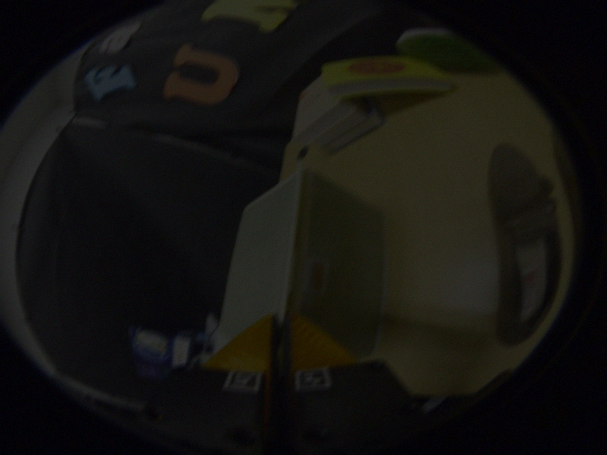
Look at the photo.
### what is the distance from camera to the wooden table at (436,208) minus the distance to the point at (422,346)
Something like 6.1 cm.

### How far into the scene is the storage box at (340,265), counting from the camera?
Somewhere near 21.3 cm.

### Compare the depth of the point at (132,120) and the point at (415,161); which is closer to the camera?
Closer: the point at (415,161)

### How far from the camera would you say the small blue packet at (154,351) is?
I'd estimate 60.4 cm.

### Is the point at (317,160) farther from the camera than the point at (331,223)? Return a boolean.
True

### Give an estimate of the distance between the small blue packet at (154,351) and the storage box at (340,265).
Around 103.1 cm, point to point.

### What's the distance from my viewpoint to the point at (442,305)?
Looks like 19.7 cm.

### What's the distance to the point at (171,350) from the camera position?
Looks like 64.9 cm.

